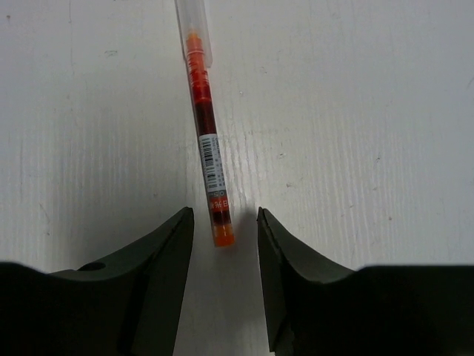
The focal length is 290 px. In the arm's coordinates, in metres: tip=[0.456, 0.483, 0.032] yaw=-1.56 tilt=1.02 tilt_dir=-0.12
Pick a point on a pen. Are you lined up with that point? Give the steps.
Pen: pixel (191, 12)
Where the gripper would land if lowered straight down: (224, 214)
Error right in the picture ~ -0.020 m
Error up in the picture ~ 0.112 m
Picture right, in the arm's axes = (cos(yaw), sin(yaw)) = (cos(-1.56), sin(-1.56)) = (0.011, -1.000)
Picture up, in the arm's axes = (-sin(yaw), cos(yaw)) = (1.000, 0.011)
Move = error right * picture right + error up * picture up = -0.020 * (0.011, -1.000) + 0.112 * (1.000, 0.011) = (0.112, 0.021) m
Goal = tip + move = (0.456, 0.483) + (0.112, 0.021) = (0.568, 0.504) m
Length of the move = sqrt(0.112**2 + 0.021**2) = 0.114 m
Lined up (within 0.02 m)? 0.114 >= 0.02, so no
